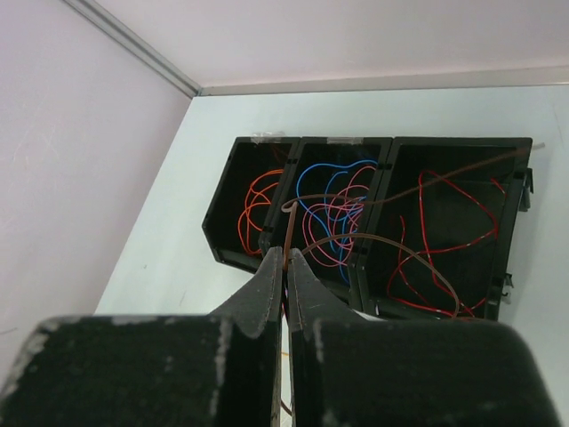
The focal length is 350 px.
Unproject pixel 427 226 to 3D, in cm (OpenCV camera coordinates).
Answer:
(15.3, 1.2, 38.2)

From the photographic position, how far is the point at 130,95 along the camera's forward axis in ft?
2.363

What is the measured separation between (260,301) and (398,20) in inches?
16.83

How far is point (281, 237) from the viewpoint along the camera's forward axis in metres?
0.414

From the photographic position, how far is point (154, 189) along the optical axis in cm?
74.3

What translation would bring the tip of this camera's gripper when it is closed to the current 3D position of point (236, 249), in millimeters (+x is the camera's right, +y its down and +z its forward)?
(-75, 33, 366)

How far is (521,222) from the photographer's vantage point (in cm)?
33.5

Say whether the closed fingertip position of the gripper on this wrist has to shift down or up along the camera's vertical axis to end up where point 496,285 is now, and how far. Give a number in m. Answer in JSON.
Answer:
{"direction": "down", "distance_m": 0.036}

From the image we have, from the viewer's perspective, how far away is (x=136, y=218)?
786 millimetres

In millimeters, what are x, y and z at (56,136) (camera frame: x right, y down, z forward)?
(-432, -147, 639)

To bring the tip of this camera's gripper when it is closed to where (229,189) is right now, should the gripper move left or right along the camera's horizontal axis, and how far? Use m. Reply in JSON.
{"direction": "left", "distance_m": 0.083}

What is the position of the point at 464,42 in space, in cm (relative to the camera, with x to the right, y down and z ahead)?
(20.4, -20.1, 39.9)

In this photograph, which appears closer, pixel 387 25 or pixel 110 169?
pixel 387 25

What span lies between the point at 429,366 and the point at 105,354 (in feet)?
0.098

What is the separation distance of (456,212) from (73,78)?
68.6cm

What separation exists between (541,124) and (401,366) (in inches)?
16.77

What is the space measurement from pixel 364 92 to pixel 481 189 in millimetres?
227

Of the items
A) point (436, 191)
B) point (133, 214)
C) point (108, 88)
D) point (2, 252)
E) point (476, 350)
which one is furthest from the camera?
point (133, 214)

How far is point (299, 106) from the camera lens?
22.69 inches

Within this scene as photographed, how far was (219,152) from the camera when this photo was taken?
2.151 ft

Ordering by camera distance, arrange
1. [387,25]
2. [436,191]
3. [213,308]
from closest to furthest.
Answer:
[436,191], [387,25], [213,308]

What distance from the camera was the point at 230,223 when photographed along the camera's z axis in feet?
1.691

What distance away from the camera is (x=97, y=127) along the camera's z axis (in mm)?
687

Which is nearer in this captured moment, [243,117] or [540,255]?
[540,255]

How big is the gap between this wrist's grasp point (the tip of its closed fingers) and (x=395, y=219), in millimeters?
242

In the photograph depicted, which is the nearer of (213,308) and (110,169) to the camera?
(213,308)

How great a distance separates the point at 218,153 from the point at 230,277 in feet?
0.828
